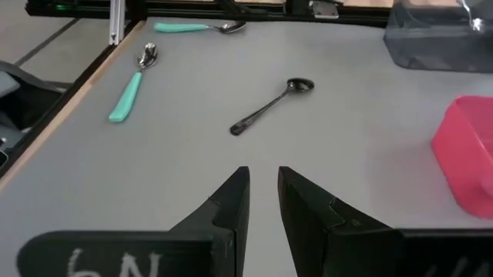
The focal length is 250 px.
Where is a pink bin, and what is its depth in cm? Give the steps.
Location: (463, 139)
Opposite edges: (462, 96), (462, 207)
Apparent size = 207 - 96 = 111 px
Physical size: about 12.4 cm
Depth = focal length * physical size / apparent size = 250 * 12.4 / 111 = 27.9 cm
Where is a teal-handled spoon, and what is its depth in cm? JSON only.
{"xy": [162, 27], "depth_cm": 52.7}
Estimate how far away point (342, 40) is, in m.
0.497
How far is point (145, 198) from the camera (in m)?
0.278
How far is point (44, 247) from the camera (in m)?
0.032
